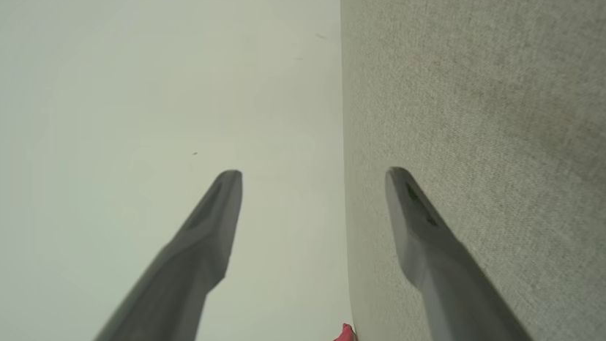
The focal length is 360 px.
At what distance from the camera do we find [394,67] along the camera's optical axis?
0.23 m

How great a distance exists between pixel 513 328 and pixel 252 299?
0.98 metres

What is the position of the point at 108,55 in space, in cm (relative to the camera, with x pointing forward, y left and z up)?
(57.7, 30.5, 18.1)

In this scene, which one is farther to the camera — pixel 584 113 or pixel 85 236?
pixel 85 236

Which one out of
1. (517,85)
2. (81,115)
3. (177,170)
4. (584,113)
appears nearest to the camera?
(584,113)

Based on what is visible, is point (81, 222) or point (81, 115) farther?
point (81, 222)

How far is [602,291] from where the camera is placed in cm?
11.1

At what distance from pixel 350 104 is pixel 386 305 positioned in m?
0.21

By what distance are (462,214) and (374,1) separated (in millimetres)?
160

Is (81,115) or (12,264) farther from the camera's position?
(12,264)

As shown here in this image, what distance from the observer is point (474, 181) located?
0.17m

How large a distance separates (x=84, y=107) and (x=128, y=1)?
20.1 cm

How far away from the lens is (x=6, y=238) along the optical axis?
0.77 metres

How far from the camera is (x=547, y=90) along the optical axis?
0.12 meters

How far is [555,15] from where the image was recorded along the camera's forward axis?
0.11 meters

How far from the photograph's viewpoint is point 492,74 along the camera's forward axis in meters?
0.14

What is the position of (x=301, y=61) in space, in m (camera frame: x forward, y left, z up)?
(0.608, 0.002, 0.187)

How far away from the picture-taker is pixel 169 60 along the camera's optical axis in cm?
59.0

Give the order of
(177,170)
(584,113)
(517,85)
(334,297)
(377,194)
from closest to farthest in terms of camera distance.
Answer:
(584,113) → (517,85) → (377,194) → (177,170) → (334,297)

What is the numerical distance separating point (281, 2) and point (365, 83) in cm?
32.8

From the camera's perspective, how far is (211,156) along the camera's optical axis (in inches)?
27.52

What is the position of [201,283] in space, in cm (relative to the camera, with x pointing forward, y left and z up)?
(8.2, 2.3, -2.6)

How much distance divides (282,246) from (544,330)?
752 mm
